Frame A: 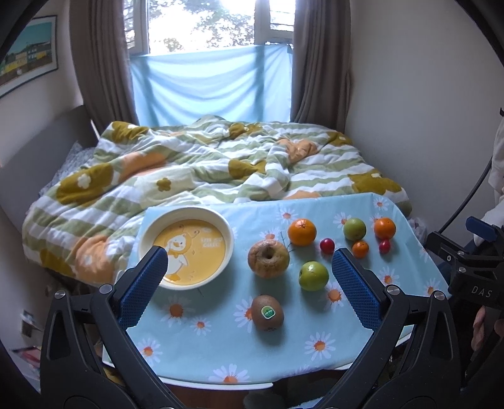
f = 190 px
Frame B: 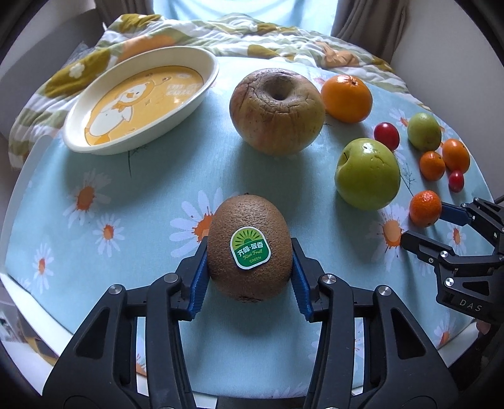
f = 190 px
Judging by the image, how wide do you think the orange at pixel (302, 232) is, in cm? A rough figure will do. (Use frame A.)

6 centimetres.

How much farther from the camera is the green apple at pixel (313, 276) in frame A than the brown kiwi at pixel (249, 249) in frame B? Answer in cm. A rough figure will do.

19 centimetres.

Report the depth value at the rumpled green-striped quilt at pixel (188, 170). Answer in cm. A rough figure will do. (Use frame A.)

83 centimetres.

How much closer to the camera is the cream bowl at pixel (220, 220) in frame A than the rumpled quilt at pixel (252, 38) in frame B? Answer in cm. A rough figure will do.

32 centimetres.

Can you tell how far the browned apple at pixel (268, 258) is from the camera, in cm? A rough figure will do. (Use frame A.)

31 centimetres.

